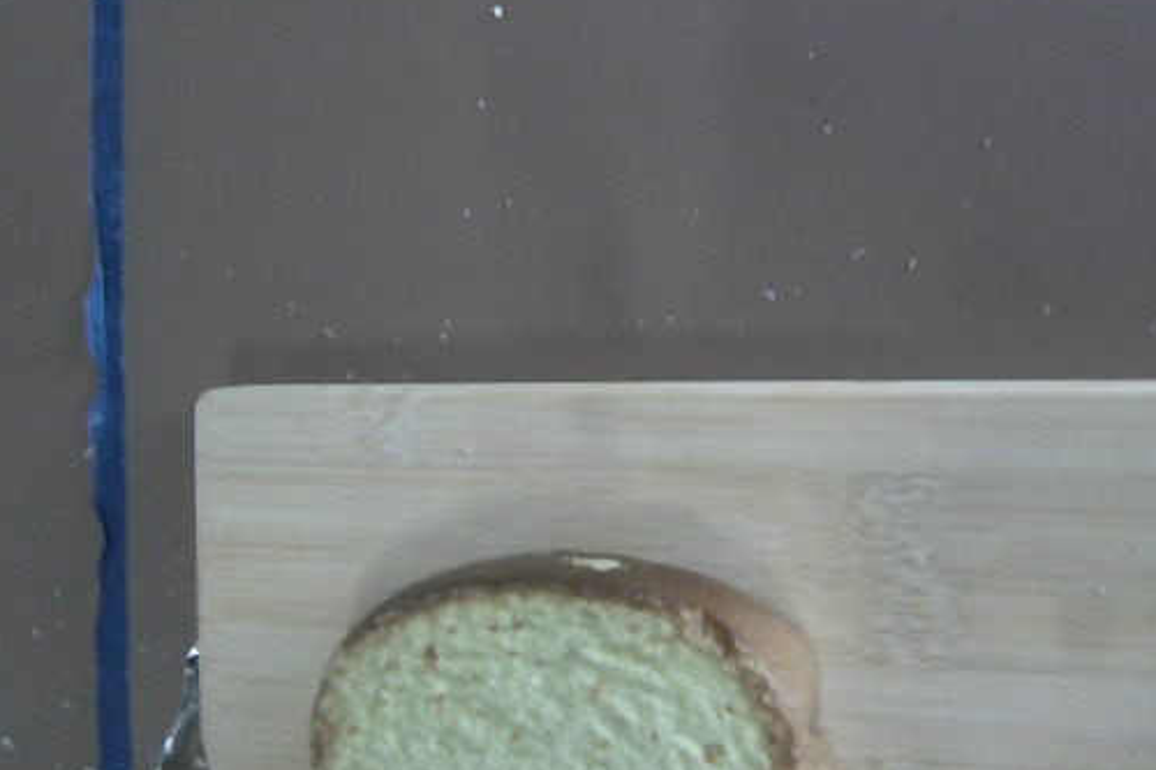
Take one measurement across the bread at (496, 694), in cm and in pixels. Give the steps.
Physical size ≈ 10.4 cm
Edge pixels: (320, 694), (814, 694)
Apparent size = 814 − 320 = 494 px
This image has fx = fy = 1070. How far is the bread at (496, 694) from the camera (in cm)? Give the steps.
Depth = focal length × physical size / apparent size = 1070 × 10.4 / 494 = 22.5 cm
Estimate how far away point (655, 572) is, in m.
0.219
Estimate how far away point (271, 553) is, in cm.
24.7
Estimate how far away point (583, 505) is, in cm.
23.1
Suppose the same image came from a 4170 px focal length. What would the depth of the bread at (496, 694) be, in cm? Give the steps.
Depth = focal length × physical size / apparent size = 4170 × 10.4 / 494 = 87.8 cm
